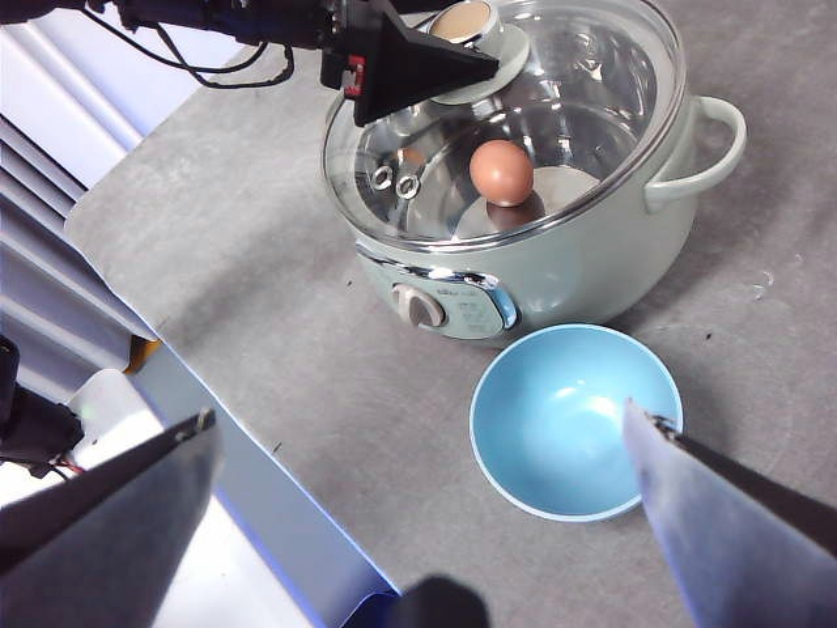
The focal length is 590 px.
How far to the left or right of where the gripper is pointing is the lid located at 591,104?
Answer: 122 millimetres to the right
With depth held fixed, what translation aligns the gripper with the brown egg located at 501,166?
Answer: 53 millimetres to the right, then 17 millimetres up
580 millimetres forward along the gripper axis — would that still leave it short of the brown egg located at 501,166? (Y/N)
Answer: N
Camera view: the bowl located at 551,398 left or right of the gripper?
Answer: right
Give me the depth of the lid located at 591,104.
Answer: 440 millimetres
How far away along the pointing direction is the bowl located at 551,398 from the gripper fingertips?
Answer: 229 millimetres
